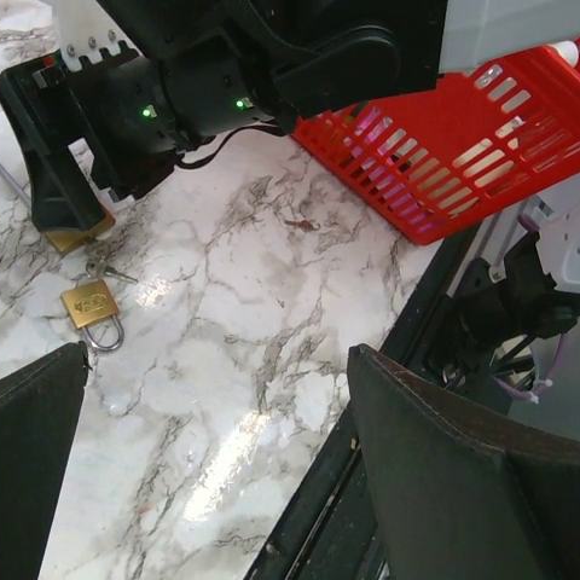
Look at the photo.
Horizontal alignment with the small padlock at <90, 302> requires moving which way, left or right?
=> Left, as far as I can tell.
In the approach direction, what's the distance between the fingertips and the small padlock at <90, 302>? A rough figure will do.
=> 16 cm from the fingertips.
